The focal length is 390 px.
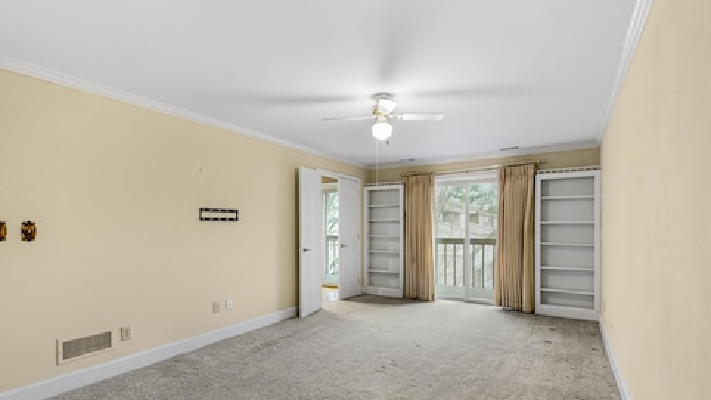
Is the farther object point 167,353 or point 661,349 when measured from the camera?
point 167,353

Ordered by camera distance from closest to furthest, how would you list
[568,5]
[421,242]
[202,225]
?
[568,5] → [202,225] → [421,242]

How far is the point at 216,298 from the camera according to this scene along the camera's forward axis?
13.8ft

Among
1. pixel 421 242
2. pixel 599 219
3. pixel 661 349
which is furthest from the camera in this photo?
pixel 421 242

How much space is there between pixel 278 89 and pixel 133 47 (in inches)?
44.2

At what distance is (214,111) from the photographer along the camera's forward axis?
3998 mm

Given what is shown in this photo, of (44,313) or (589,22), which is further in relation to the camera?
(44,313)

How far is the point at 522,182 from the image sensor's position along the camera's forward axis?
231 inches

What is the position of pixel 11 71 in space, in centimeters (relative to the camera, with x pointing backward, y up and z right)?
(-274, 91, -246)

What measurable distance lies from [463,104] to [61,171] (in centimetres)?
351

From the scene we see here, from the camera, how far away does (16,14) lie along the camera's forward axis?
7.08 feet

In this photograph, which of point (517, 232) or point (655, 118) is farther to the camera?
point (517, 232)

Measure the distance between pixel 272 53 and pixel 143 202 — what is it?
1.93 m

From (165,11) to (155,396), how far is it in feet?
8.66

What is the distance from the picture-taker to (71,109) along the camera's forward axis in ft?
10.1

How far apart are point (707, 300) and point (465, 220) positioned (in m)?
5.42

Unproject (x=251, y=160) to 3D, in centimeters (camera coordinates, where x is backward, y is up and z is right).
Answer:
(-480, 48, -129)

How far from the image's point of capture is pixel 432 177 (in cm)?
673

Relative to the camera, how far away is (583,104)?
12.8ft

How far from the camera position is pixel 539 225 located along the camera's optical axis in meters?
5.70

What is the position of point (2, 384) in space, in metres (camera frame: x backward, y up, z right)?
(-2.56, -1.29, -2.47)

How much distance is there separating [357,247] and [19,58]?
5.39m

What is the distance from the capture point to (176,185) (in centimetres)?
386
